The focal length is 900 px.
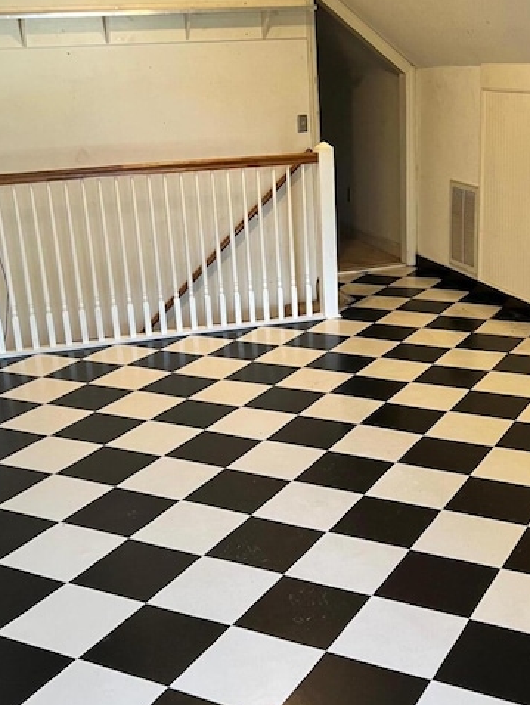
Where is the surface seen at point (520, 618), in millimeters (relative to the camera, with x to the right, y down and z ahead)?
(675, 705, 2343)

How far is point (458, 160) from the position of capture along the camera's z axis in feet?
18.1

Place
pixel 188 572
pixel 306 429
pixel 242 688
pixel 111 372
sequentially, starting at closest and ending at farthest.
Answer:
1. pixel 242 688
2. pixel 188 572
3. pixel 306 429
4. pixel 111 372

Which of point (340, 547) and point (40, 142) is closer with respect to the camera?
point (340, 547)

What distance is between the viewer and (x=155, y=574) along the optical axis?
267 centimetres

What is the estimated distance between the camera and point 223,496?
3113 millimetres

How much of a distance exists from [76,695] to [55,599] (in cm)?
45

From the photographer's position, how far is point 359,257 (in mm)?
6754

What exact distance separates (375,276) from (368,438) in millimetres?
2756

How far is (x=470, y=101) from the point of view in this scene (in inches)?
207

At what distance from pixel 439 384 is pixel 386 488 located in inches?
42.3

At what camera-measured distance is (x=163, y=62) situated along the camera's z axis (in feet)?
19.3

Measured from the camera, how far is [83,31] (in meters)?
5.72

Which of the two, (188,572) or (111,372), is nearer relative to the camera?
(188,572)

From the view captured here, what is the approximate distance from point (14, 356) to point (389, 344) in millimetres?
1955

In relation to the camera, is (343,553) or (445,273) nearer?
(343,553)

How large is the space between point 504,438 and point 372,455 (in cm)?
53

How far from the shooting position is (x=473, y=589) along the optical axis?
2489 millimetres

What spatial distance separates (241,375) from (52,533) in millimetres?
1537

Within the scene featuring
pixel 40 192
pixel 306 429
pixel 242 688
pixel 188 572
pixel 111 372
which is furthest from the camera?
pixel 40 192

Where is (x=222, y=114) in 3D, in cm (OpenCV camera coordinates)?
(-29, -161, 608)

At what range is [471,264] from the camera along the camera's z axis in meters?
5.47

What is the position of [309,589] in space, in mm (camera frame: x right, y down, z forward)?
(126, 670, 2538)
